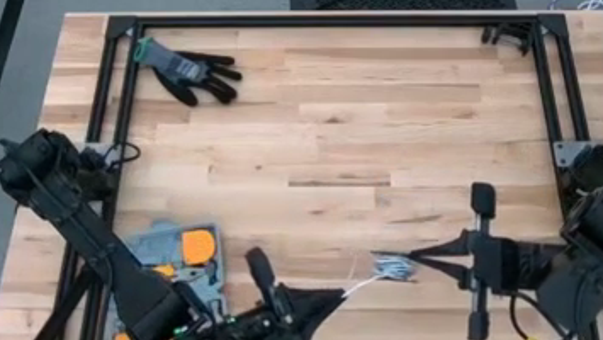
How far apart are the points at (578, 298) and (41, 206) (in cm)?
57.6
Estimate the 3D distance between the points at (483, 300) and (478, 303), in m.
0.014
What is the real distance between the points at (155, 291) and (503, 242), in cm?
38.8
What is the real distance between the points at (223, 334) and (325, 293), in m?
0.128
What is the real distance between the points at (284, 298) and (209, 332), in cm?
9.1
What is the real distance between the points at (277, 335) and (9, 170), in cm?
37.6
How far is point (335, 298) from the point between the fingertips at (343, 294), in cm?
1.6
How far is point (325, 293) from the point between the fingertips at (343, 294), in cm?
2.4
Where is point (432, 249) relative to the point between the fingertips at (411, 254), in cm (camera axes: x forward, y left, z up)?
-1.5, -2.3, 1.1
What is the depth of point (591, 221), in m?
0.601
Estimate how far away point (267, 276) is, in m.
0.602
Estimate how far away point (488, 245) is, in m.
0.591
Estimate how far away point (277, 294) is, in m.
0.632
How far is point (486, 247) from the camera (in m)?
0.592
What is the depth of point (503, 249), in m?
0.588
